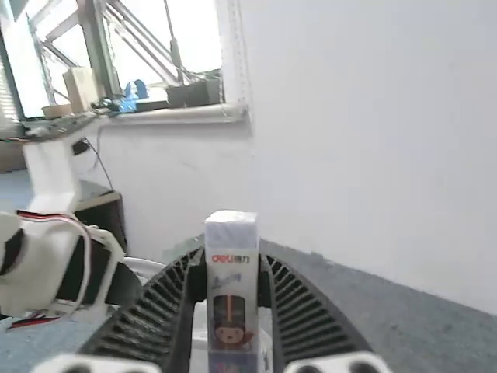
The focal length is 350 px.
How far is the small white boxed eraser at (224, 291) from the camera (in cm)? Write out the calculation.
Actual size: about 1.7 cm
Edges: (206, 291), (257, 291)
Apparent size = 257 - 206 = 51 px
Distance from the camera = focal length * actual size / apparent size = 350 * 1.7 / 51 = 11.7 cm
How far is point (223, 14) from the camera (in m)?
0.587
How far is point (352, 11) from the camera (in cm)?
43.5
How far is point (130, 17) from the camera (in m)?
1.057
